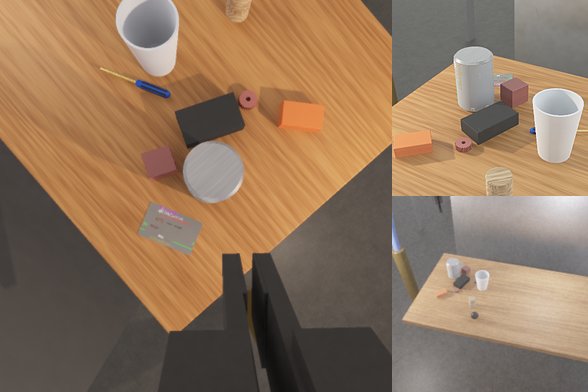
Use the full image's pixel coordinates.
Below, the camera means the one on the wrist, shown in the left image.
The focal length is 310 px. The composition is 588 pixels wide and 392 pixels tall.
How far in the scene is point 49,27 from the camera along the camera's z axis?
19.18 inches

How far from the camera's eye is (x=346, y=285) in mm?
1277

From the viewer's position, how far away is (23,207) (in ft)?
3.27

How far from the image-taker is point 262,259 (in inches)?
3.71

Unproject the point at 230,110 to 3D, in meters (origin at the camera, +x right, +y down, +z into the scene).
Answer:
(0.052, -0.126, 0.452)

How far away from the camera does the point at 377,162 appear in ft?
4.25

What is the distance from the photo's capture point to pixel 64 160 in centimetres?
47.9

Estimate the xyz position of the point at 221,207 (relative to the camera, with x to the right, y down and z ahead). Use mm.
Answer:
(41, 18, 474)

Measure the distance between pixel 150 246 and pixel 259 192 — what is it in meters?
0.19

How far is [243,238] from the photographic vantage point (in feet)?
1.55

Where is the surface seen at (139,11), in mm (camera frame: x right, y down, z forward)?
(-74, -244, 412)

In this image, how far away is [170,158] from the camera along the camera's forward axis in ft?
1.43

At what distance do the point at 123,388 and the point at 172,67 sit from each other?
1288 mm

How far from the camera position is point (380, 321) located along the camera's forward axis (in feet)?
4.17

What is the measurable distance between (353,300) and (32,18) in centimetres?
141.0
